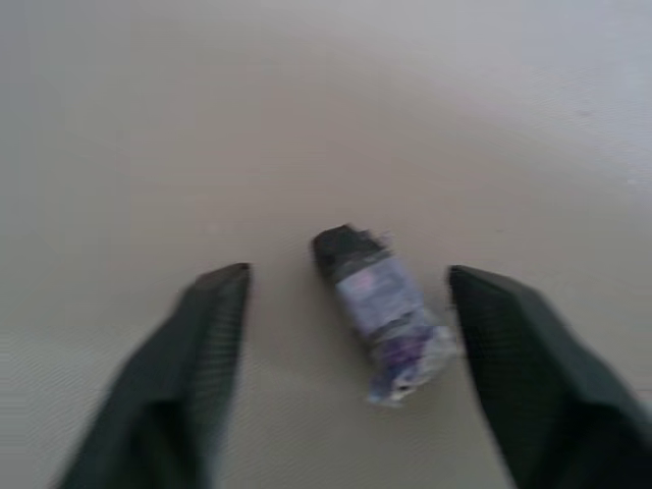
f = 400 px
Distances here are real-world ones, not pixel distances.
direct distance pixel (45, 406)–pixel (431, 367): 3.3 inches
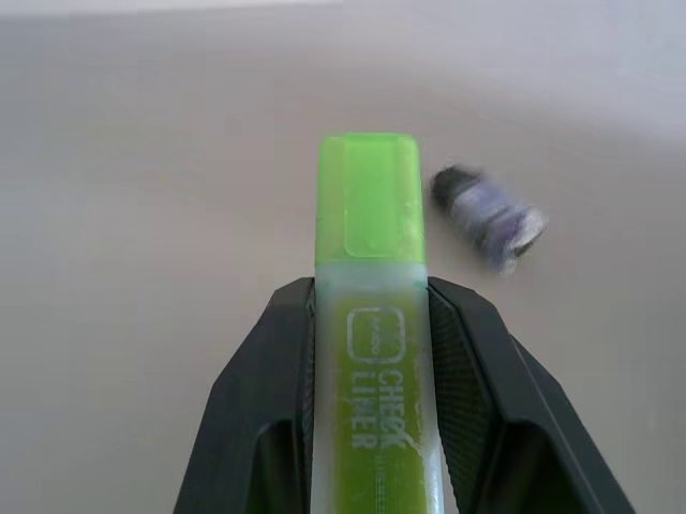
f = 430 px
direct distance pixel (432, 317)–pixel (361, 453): 1.1 inches
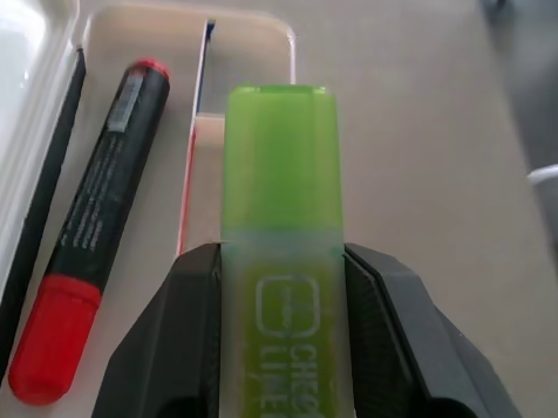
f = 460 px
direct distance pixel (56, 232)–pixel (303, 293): 4.6 inches
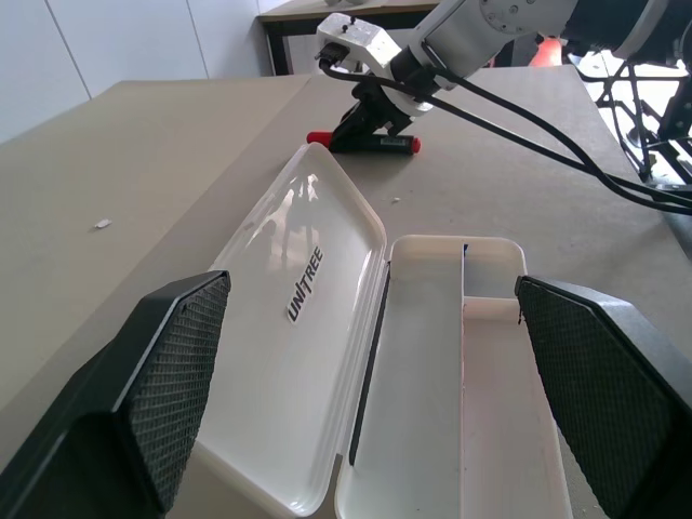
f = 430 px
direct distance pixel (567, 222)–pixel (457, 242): 4.0 inches
